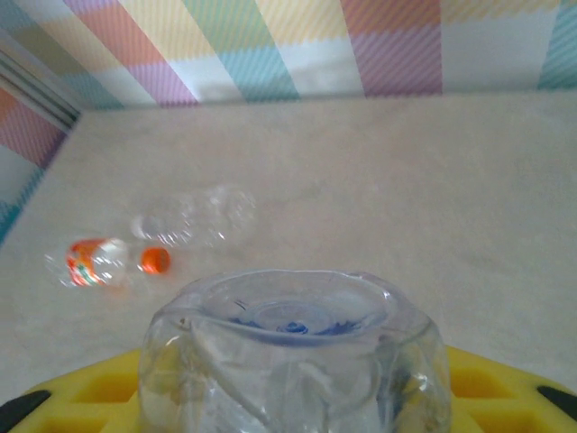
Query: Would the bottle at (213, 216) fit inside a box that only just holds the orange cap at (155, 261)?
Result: no
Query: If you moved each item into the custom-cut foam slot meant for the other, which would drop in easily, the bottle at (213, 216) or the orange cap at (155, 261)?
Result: the orange cap
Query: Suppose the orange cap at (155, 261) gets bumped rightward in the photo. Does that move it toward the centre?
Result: yes
